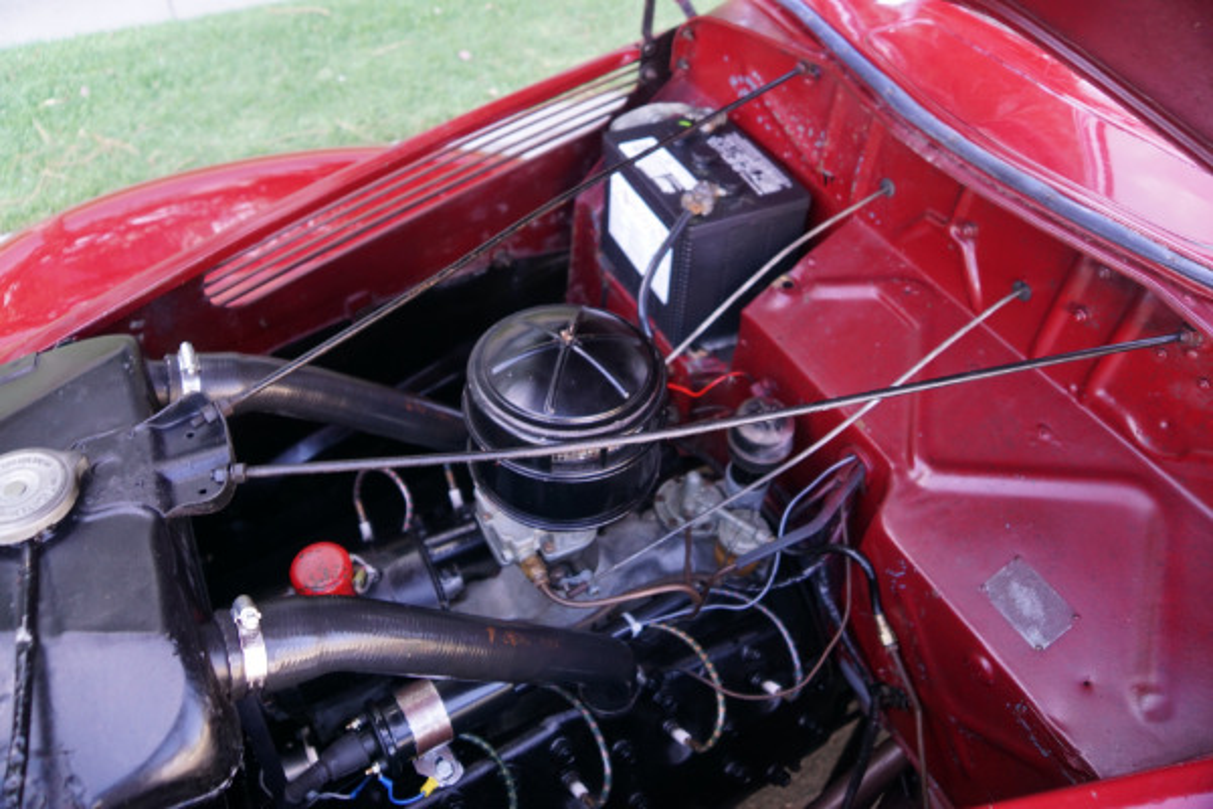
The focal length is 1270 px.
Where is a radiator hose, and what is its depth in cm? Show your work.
Position in the image: (407, 646)
Edges: (217, 646), (633, 658)
Size in the image = sqrt((633 - 217)^2 + (658 - 646)^2) = 416 px
Physical size ≈ 29.9 cm
Depth = focal length * physical size / size in the image = 1270 * 29.9 / 416 = 91.3 cm
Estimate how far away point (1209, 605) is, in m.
0.992
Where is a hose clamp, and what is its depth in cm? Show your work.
Position in the image: (251, 642)
Edges: (243, 595), (259, 688)
Size in the image = sqrt((259 - 243)^2 + (688 - 595)^2) = 94 px
Physical size ≈ 6.4 cm
Depth = focal length * physical size / size in the image = 1270 * 6.4 / 94 = 86.5 cm
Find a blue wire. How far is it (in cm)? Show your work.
Position in the image: (777, 557)
Edges: (645, 625), (854, 456)
Size in the image = sqrt((854 - 645)^2 + (625 - 456)^2) = 269 px
Physical size ≈ 25.0 cm
Depth = focal length * physical size / size in the image = 1270 * 25.0 / 269 = 118.0 cm
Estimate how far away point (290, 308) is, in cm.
133.2
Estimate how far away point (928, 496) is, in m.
1.107
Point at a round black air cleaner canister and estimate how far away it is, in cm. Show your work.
Position in the image: (561, 407)
Edges: (558, 306), (571, 528)
Size in the image = sqrt((571 - 558)^2 + (528 - 306)^2) = 222 px
Physical size ≈ 17.7 cm
Depth = focal length * physical size / size in the image = 1270 * 17.7 / 222 = 101.3 cm
